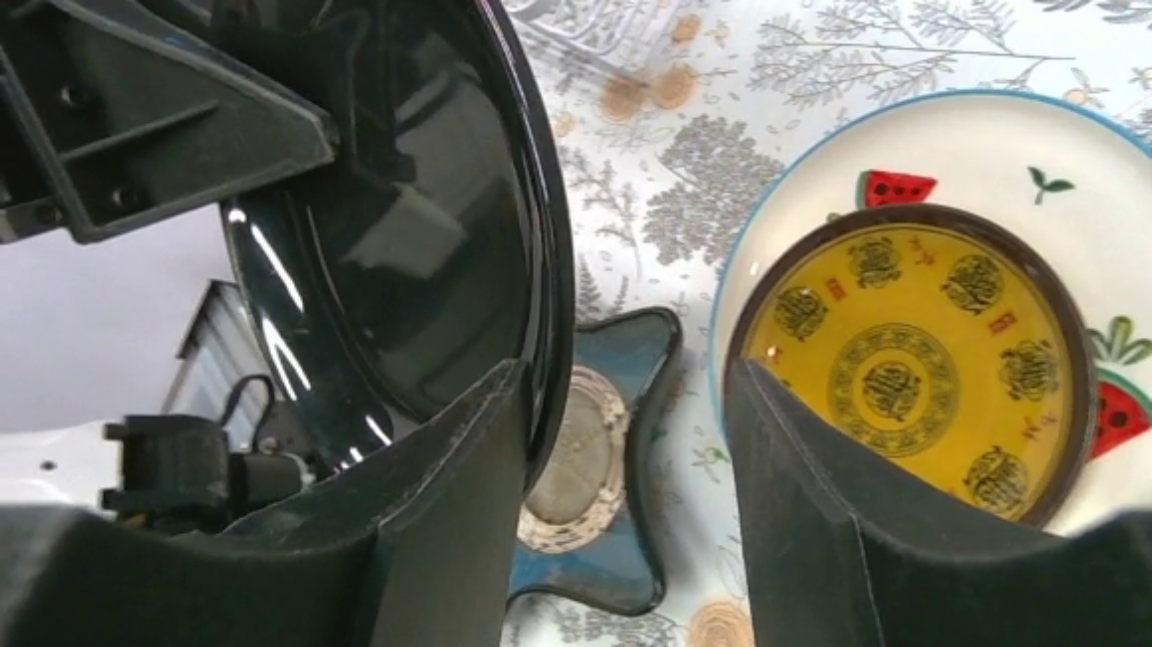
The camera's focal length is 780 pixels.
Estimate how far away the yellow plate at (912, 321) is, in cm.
31.2
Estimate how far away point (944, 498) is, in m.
0.08
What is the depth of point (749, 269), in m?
0.37
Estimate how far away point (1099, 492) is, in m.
0.27
